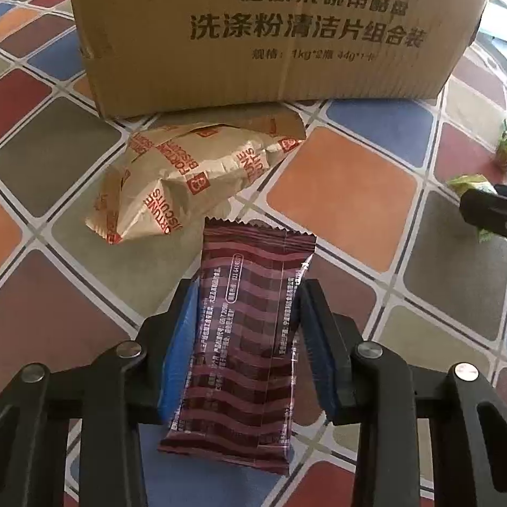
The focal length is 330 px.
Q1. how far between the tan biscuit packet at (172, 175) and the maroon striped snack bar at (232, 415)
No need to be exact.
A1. 0.08 metres.

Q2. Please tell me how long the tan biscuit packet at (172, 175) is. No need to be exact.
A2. 0.07 metres.

